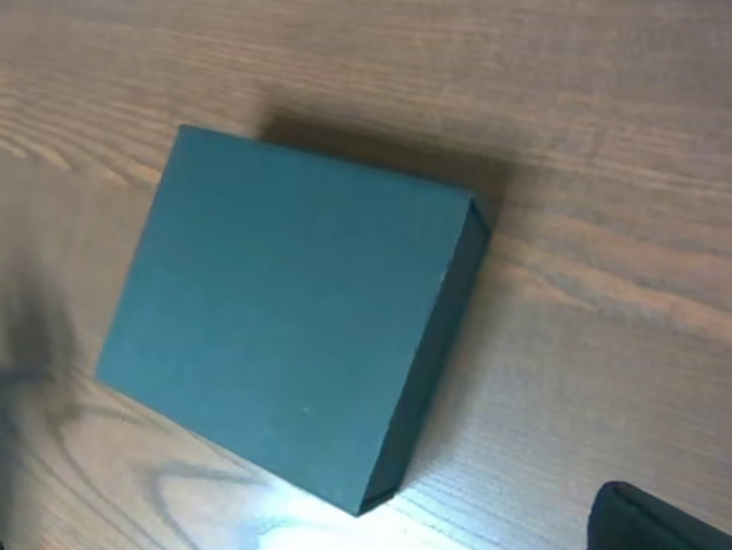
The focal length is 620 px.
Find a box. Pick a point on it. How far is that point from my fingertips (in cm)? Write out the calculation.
Where the fingertips would meet: at (278, 533), depth ≈ 9.5 cm
Box: at (299, 282), depth ≈ 35.7 cm
Forward = object depth - fingertip depth = 35.7 - 9.5 = 26.2 cm
Right of the fingertips ≈ 1.2 cm
Down from the fingertips ≈ -4.9 cm
Total distance = sqrt(forward^2 + right^2 + down^2) = sqrt(26.2^2 + 1.2^2 + (-4.9)^2) = 26.7 cm
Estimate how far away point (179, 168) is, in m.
0.41
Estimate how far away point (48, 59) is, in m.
0.60
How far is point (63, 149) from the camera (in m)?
0.57
